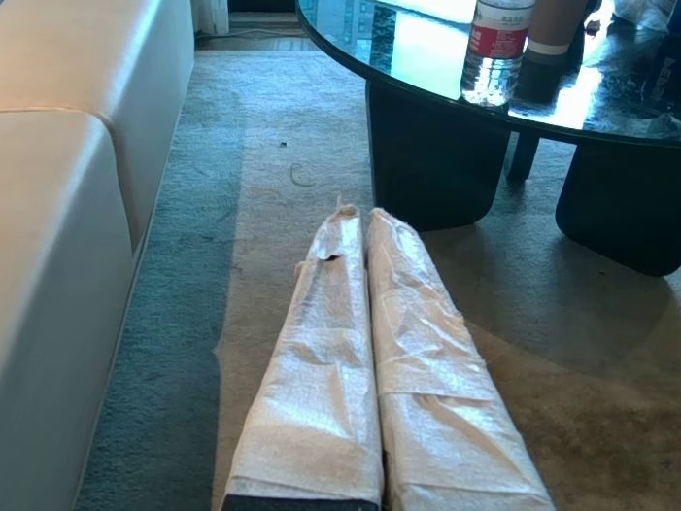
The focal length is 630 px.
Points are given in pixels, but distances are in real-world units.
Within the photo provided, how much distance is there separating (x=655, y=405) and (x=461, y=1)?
0.719 m

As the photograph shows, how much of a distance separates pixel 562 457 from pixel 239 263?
642 millimetres

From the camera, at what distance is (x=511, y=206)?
4.564ft

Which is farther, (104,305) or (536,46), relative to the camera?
(536,46)

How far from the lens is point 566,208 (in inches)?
50.60

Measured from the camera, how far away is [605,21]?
103.9 cm

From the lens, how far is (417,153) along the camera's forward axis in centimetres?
114.7

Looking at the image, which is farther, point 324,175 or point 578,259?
point 324,175

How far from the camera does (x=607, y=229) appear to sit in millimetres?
1247

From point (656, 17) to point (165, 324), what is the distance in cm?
93.4

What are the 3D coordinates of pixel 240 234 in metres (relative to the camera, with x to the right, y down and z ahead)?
(-0.204, -0.039, 1.265)

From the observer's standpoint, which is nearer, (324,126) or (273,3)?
(324,126)

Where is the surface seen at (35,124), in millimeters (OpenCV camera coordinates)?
(-359, -152, 723)

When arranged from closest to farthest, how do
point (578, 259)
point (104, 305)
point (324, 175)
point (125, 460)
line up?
1. point (104, 305)
2. point (125, 460)
3. point (578, 259)
4. point (324, 175)

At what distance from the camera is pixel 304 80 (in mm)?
1839

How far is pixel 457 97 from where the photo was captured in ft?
2.600

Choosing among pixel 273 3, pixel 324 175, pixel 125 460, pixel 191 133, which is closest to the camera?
pixel 125 460

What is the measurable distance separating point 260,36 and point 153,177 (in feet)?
4.094

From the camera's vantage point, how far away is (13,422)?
46.6cm

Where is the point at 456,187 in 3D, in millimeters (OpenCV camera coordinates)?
(218, -129, 1237)

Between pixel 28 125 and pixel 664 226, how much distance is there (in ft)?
3.452

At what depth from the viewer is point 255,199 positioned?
1363mm

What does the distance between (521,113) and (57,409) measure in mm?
606
